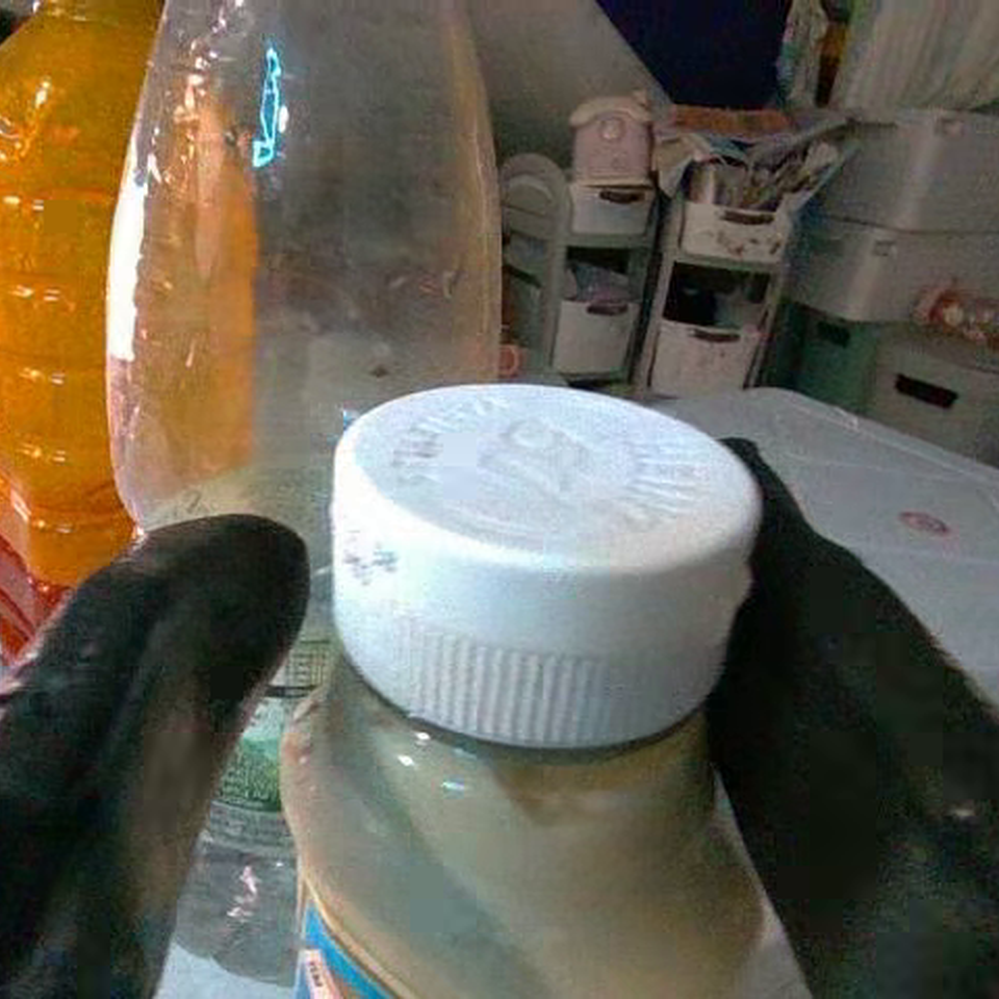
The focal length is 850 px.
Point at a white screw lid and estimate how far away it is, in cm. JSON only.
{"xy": [542, 577], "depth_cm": 6.0}
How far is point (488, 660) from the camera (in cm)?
6.4
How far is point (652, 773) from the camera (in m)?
0.07
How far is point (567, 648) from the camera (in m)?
0.06
